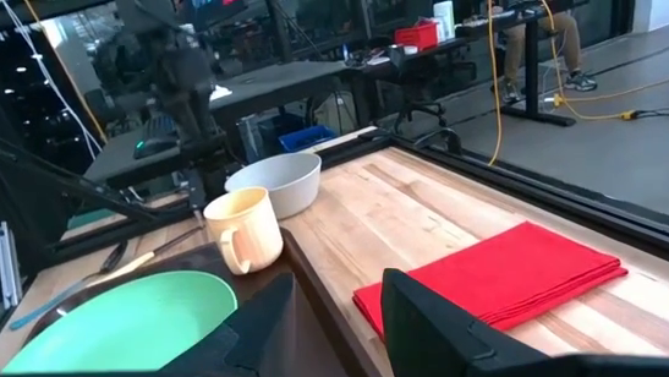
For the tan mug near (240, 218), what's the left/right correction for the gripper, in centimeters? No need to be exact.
That's 8 centimeters to the left.
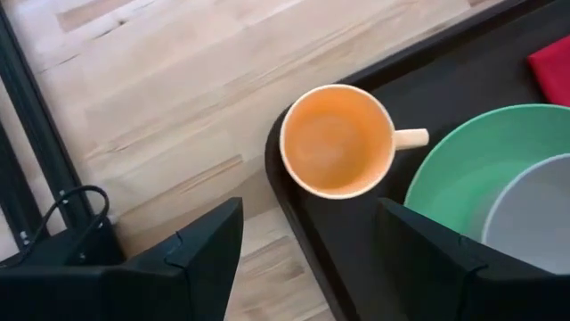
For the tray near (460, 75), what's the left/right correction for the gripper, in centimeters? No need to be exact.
That's 17 centimeters to the right.
